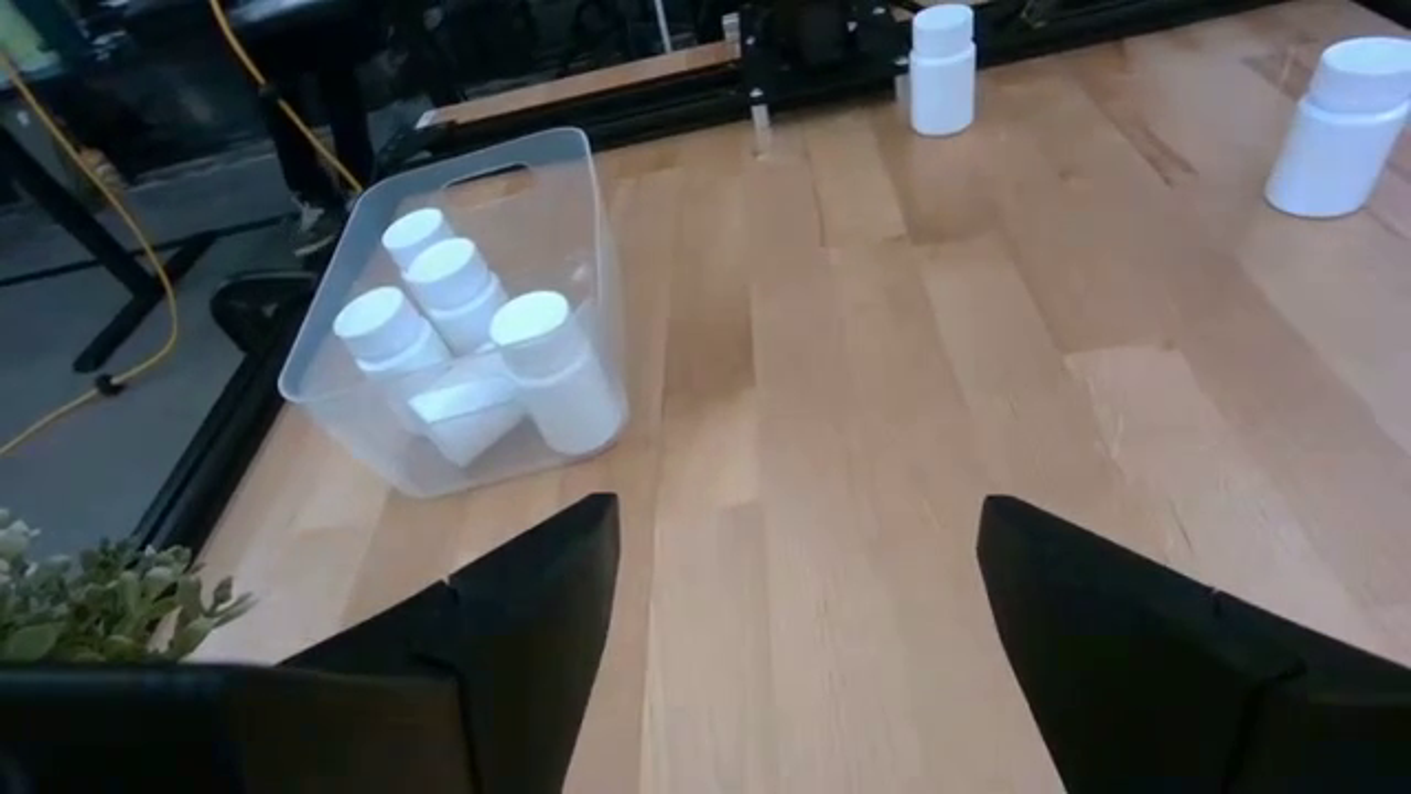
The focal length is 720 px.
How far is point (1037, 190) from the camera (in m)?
0.410
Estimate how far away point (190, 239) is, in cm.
274.4
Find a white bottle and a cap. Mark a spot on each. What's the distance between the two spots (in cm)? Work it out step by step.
White bottle: pixel (949, 113), depth ≈ 46.0 cm
Cap: pixel (380, 323), depth ≈ 33.3 cm
Difference in the image plane ≈ 34.4 cm
Depth difference = 46.0 - 33.3 = 12.7 cm
Straight-line distance = √(difference in the image plane² + depth difference²) = √(34.4² + 12.7²) = 36.7 cm
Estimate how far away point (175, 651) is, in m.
0.155
